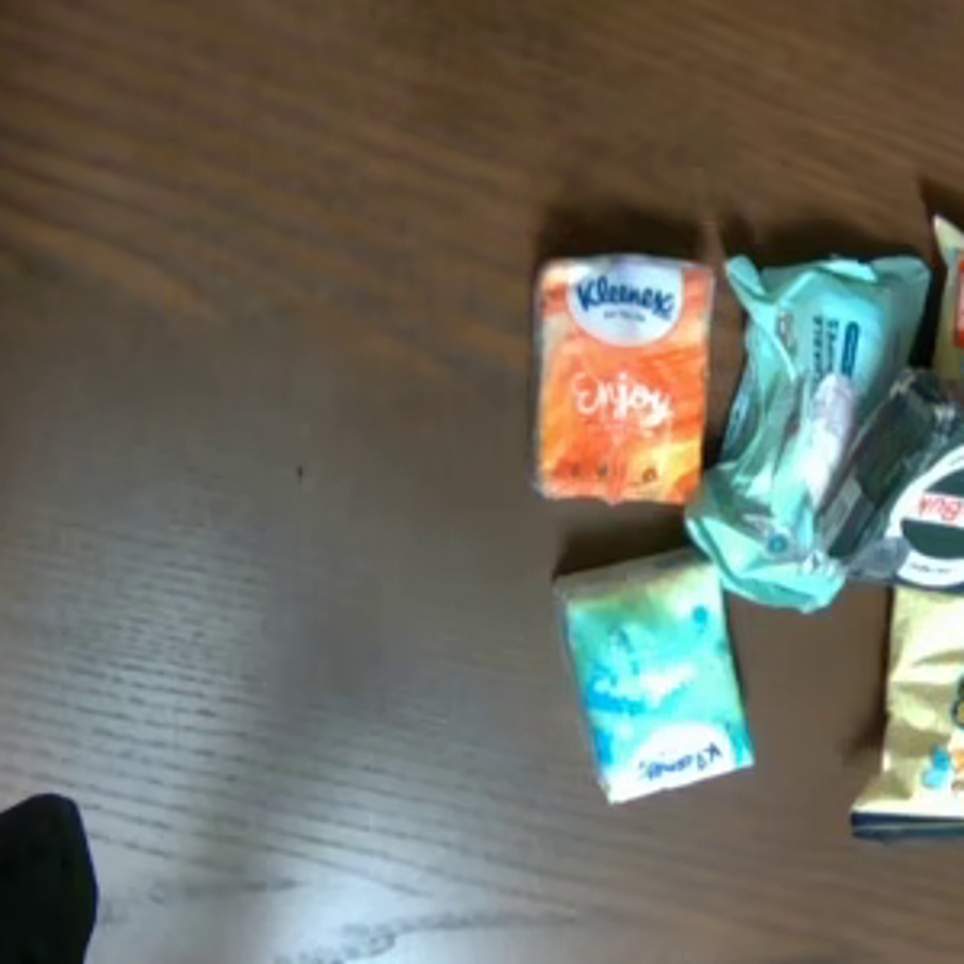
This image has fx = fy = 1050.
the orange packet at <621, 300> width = 50 mm
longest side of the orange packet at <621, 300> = 75 mm
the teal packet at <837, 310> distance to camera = 326 mm
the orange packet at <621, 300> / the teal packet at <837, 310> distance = 69 mm
